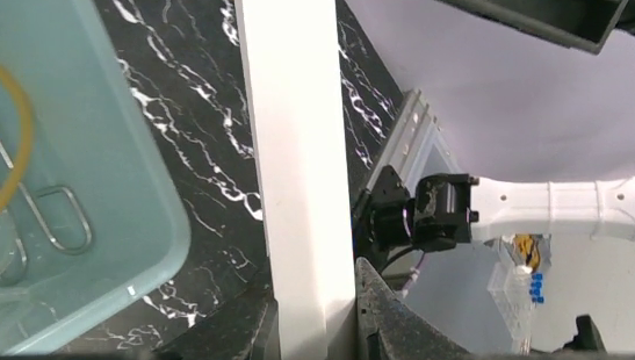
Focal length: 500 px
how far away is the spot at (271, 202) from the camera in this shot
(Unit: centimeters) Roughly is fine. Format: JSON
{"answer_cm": 10}

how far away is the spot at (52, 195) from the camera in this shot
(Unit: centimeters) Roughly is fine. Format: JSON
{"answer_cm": 35}

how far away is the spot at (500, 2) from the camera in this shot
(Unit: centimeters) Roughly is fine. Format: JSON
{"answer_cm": 22}

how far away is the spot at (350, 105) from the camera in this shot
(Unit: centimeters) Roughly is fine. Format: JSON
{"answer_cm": 71}

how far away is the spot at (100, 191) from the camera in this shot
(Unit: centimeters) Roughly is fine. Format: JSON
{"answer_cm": 32}

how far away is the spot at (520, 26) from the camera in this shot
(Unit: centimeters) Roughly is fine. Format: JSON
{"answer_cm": 23}

